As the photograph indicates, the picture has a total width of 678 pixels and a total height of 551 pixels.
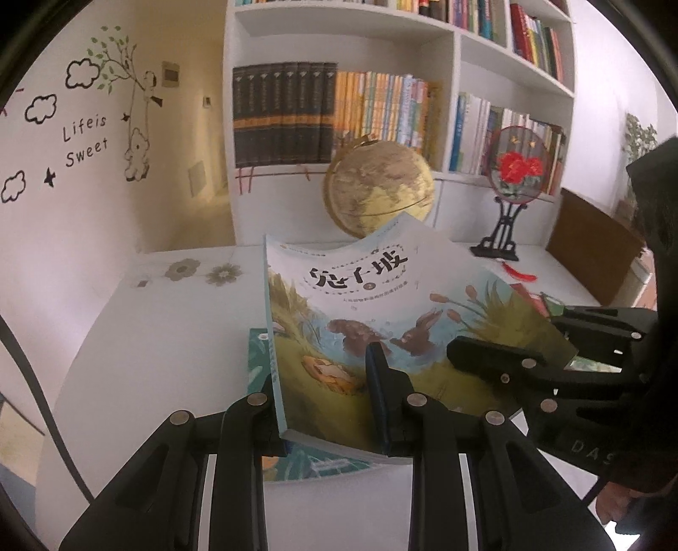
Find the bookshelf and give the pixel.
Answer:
[448,55]

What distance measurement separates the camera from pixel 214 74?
2.36 meters

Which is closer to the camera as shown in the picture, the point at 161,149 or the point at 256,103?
the point at 256,103

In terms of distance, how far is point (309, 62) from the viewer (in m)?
0.38

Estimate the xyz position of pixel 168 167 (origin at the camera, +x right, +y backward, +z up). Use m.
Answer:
(-1.551, -1.868, 1.058)

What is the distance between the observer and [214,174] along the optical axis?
3127 millimetres

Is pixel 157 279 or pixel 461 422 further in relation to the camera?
pixel 157 279

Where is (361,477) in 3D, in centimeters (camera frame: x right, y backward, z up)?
(2.6, -21.8, -20.6)

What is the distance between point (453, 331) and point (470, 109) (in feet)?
2.12

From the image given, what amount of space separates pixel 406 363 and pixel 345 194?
0.34m

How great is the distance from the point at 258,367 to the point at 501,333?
28.0 centimetres

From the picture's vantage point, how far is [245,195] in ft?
1.72

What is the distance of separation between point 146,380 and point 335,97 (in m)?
0.63

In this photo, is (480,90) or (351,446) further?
(480,90)

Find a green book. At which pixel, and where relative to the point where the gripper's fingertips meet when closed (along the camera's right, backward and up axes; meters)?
(263, 360), offset (-0.095, -0.191, -0.068)

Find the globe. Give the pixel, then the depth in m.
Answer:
[380,186], 0.373 m

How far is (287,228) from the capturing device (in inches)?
23.18

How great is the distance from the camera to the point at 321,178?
1.728 feet

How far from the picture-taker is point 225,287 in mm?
466

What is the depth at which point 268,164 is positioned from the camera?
1.654 ft
